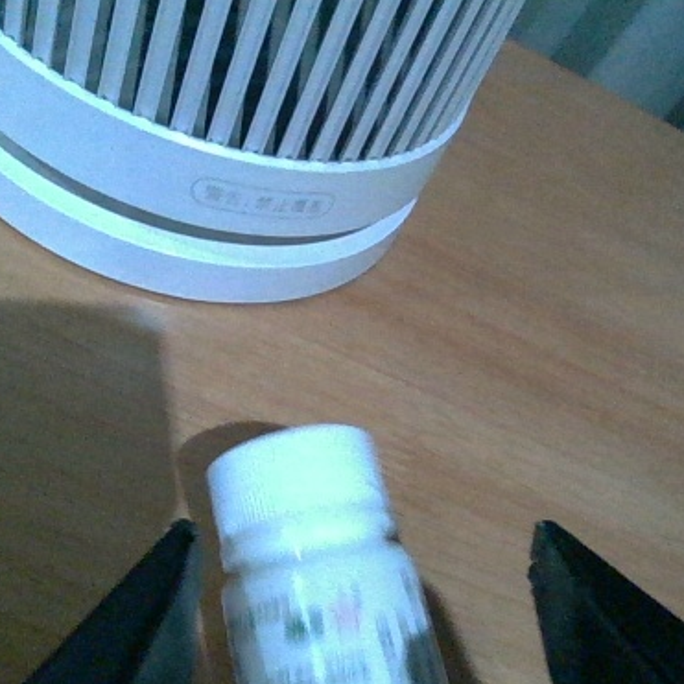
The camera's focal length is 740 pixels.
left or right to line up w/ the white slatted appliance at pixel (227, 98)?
left
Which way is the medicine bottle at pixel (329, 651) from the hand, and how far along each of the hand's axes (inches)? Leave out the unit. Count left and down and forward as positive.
[0.1, 0.8, -0.1]
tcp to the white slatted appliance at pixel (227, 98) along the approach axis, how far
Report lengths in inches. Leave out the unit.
3.4
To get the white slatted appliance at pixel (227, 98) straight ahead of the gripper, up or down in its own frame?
up
